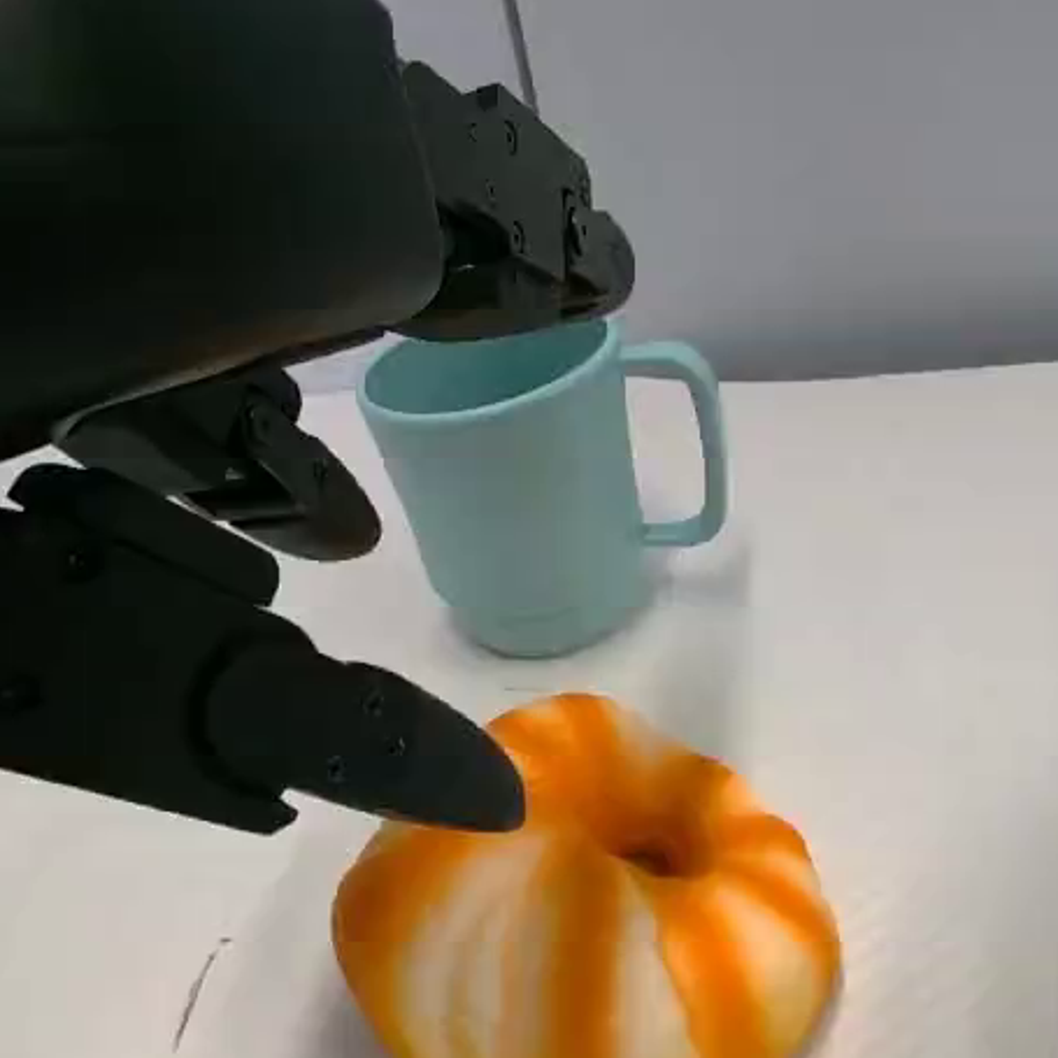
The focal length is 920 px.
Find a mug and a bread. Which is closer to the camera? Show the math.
Mug: pixel (538, 494), depth ≈ 26.3 cm
Bread: pixel (591, 938), depth ≈ 17.4 cm
Comparison: 17.4 < 26.3
Closer to the camera: bread
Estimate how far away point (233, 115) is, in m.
0.068
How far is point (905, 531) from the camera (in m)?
0.316
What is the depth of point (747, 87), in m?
0.378
